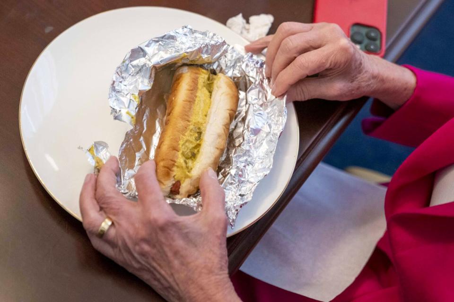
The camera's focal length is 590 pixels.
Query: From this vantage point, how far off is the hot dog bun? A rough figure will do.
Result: About 60 cm.
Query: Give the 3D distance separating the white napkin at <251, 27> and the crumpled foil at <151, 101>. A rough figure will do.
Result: It comes to 15 cm.
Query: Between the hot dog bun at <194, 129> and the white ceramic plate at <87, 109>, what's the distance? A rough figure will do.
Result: Estimated: 11 cm.
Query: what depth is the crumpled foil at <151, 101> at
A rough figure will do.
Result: About 62 cm from the camera.
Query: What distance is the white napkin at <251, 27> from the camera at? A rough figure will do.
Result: 67 cm or so.
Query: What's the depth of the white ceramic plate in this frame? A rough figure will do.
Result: Maybe 60 cm.
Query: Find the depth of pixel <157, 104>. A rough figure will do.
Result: Maybe 63 cm.
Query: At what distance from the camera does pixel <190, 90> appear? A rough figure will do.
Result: 61 cm.
